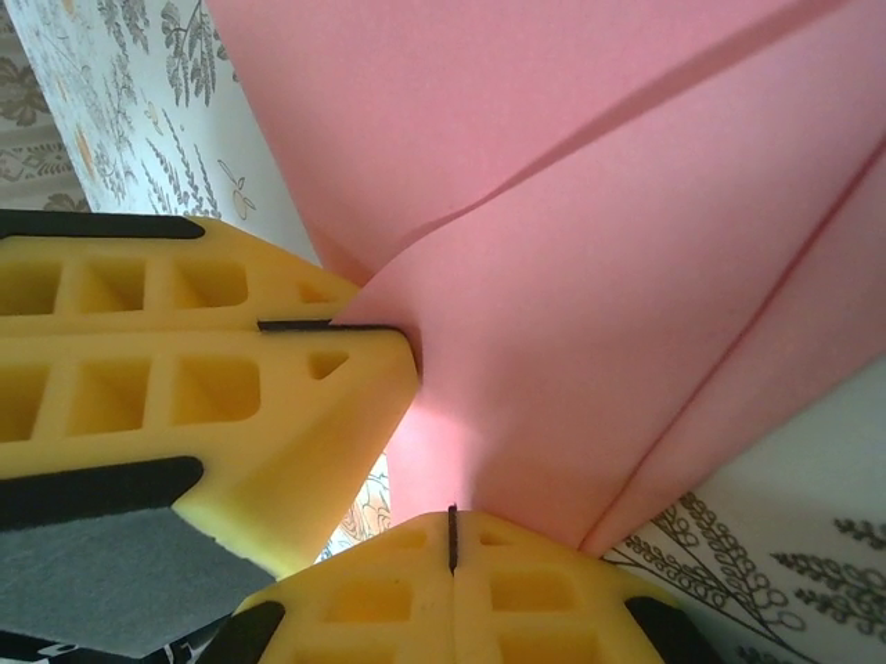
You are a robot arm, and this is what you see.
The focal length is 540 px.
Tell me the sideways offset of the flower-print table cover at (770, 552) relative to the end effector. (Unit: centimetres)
right 2.9
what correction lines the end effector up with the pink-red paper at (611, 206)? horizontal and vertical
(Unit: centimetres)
right 1.4, up 6.1
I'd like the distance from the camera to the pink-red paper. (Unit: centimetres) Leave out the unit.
5.0
